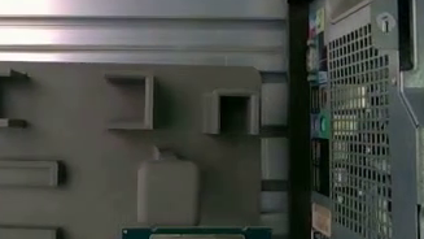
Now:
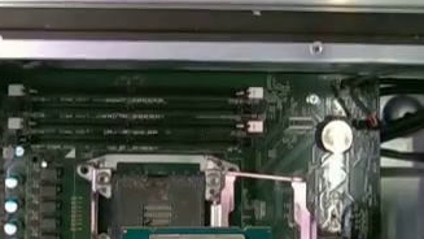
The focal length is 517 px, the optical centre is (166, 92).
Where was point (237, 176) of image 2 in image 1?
out of view
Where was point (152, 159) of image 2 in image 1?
out of view
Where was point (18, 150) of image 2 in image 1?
out of view
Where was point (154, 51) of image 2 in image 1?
out of view
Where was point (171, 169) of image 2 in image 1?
out of view
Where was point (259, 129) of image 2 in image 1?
out of view
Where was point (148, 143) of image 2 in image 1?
out of view
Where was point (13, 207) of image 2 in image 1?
hidden
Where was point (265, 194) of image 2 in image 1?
out of view
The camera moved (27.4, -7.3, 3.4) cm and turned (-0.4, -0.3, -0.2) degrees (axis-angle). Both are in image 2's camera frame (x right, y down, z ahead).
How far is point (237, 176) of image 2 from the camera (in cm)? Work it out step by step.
Match in image 1: out of view, so can't triangulate
Estimated depth ≈ 32.5 cm
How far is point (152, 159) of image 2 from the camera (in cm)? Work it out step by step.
Match in image 1: out of view, so can't triangulate
Estimated depth ≈ 32.9 cm
